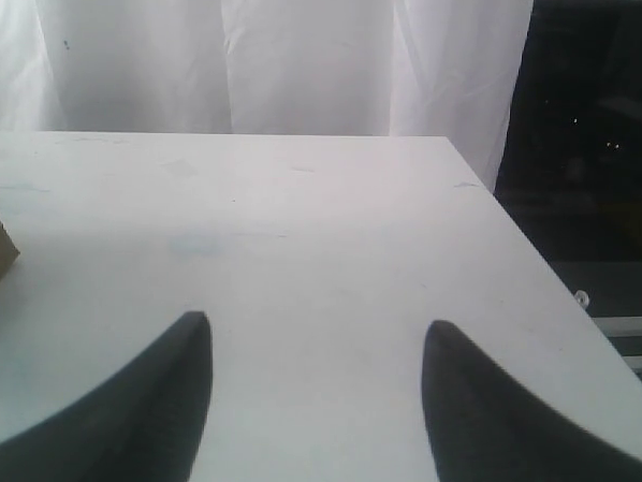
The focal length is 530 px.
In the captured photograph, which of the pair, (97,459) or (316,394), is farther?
(316,394)

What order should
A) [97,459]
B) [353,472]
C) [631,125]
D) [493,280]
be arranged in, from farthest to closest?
1. [631,125]
2. [493,280]
3. [353,472]
4. [97,459]

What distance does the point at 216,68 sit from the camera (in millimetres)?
759

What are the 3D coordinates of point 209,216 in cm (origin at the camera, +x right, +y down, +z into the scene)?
(-11.3, -2.5, 53.8)

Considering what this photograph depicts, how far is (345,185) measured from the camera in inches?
23.98

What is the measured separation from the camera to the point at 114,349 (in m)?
0.375

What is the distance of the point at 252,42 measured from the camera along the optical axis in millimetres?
747

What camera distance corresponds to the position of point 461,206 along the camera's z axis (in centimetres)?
56.9

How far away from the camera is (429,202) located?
0.577 m

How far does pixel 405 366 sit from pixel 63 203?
39.8 centimetres

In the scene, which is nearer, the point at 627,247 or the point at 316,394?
the point at 316,394

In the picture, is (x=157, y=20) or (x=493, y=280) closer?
(x=493, y=280)

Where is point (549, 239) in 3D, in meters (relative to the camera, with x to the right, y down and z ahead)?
(0.647, -0.004, 1.512)

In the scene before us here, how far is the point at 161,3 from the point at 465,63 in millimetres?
445

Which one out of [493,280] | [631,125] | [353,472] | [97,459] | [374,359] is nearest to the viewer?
[97,459]

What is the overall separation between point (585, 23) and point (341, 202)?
90.4cm

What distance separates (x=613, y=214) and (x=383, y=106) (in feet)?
3.216

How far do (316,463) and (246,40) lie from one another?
2.008ft

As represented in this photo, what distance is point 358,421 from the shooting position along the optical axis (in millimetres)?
326

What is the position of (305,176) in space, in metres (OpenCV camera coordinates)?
(-0.019, -0.077, 0.626)

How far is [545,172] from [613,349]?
1.110 m

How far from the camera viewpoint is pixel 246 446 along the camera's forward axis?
310 mm

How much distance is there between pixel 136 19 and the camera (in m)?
0.711
